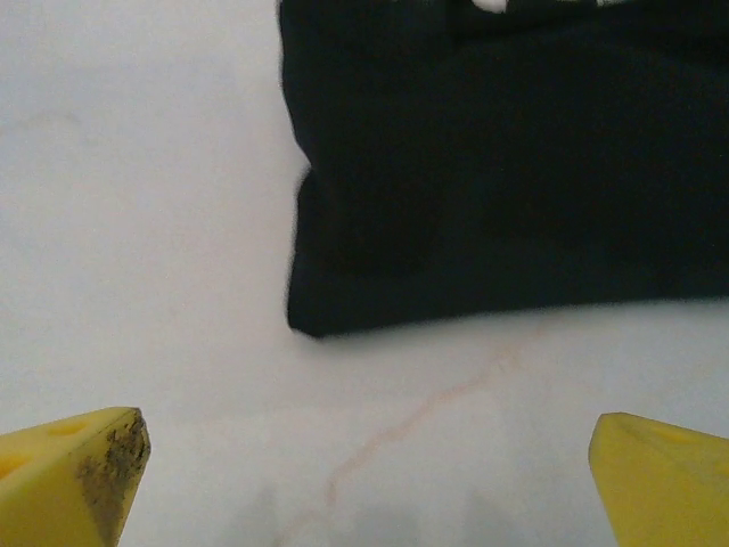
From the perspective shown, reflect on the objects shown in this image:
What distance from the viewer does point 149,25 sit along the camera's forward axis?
0.933 ft

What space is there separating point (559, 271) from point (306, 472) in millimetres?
119

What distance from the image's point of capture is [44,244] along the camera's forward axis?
0.649 ft

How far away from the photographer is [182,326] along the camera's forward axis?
17.6cm

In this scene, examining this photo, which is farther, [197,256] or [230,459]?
[197,256]

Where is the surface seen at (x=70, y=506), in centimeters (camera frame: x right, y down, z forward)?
(-4.8, 3.8, 7.3)

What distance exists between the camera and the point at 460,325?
0.174 metres

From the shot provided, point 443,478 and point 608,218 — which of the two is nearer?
point 443,478

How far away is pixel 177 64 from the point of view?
0.263 m

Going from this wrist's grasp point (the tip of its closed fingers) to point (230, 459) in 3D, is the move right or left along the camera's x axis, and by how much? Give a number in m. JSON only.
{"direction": "left", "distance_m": 0.046}

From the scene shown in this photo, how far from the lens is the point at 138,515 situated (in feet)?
0.466

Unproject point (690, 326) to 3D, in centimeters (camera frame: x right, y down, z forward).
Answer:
(12.8, 2.1, 17.2)

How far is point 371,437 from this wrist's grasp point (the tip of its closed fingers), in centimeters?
6.4

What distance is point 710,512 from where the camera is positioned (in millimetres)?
64

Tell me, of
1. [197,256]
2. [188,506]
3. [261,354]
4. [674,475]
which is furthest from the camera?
[197,256]

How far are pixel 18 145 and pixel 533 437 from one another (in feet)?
0.914

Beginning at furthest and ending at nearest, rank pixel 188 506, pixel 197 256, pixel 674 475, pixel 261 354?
1. pixel 197 256
2. pixel 261 354
3. pixel 188 506
4. pixel 674 475

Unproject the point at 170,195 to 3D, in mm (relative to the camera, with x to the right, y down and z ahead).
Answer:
(-91, -37, 211)

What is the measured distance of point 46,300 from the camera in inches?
7.20

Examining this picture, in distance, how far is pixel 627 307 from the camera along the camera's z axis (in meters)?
0.177

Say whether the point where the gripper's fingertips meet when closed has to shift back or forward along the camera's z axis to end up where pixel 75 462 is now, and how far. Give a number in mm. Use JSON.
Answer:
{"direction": "back", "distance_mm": 20}

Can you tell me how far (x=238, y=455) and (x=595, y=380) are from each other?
129 mm

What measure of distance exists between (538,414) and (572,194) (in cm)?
8.8

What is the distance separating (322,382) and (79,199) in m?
0.149

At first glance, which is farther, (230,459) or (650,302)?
(650,302)

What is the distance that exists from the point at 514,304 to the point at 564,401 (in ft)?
0.126

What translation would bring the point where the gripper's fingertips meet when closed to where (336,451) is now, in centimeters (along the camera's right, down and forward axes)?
(-1.0, 2.7, 5.7)
